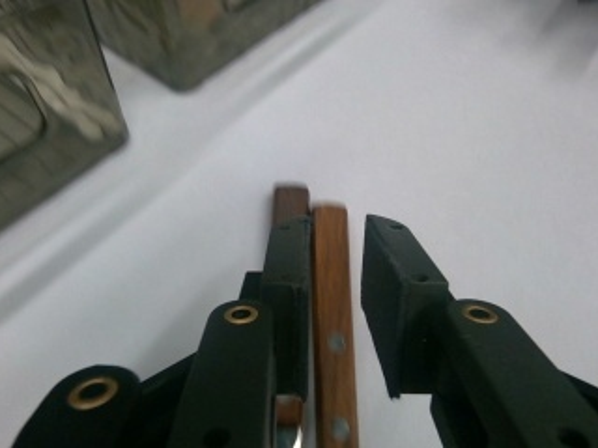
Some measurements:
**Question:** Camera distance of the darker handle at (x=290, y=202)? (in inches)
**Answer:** Around 6.8 in

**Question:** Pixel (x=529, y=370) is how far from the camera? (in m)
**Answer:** Around 0.056 m

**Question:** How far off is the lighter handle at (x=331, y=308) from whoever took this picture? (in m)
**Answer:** Around 0.150 m

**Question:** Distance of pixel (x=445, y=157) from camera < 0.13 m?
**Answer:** No

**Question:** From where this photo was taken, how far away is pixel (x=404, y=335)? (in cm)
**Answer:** Around 7.5 cm

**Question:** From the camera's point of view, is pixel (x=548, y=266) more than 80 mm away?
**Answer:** Yes

